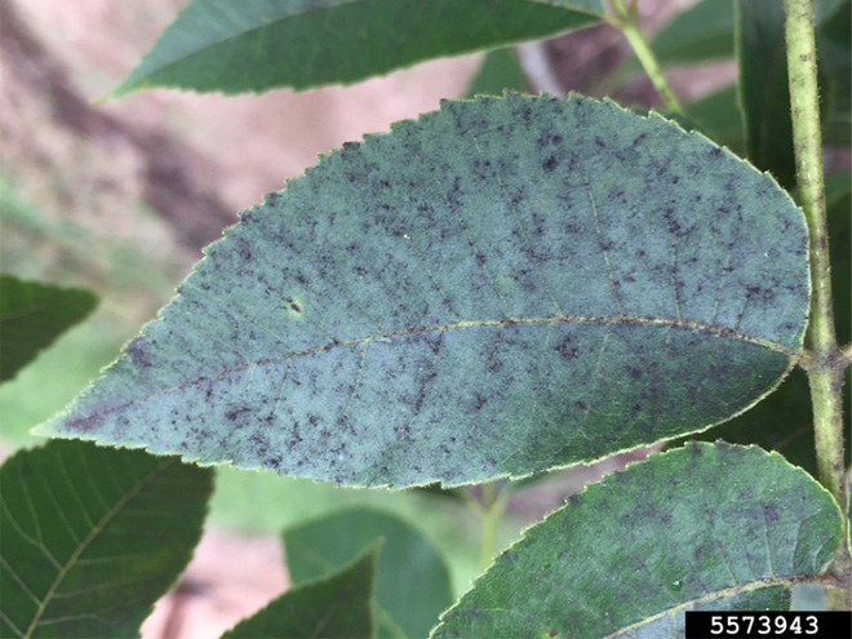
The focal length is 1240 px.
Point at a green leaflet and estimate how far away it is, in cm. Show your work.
Location: (474, 302)
Opposite edges: (40, 431), (804, 235)
Apparent size = sqrt((804 - 40)**2 + (431 - 235)**2) = 789 px
True size ~ 10.3 cm
Distance = focal length * true size / apparent size = 1240 * 10.3 / 789 = 16.2 cm
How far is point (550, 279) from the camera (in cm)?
16.3
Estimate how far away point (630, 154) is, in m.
0.161
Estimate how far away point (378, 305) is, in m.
0.162
